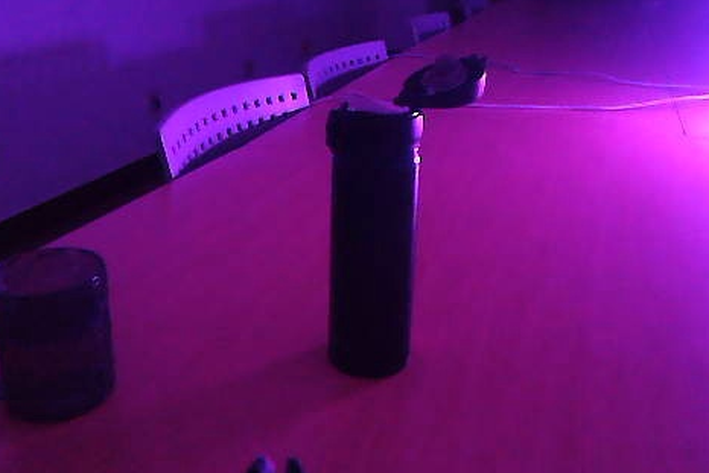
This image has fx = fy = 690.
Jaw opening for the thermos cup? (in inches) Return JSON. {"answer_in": 2.4}
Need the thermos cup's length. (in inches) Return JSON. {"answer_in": 8.3}
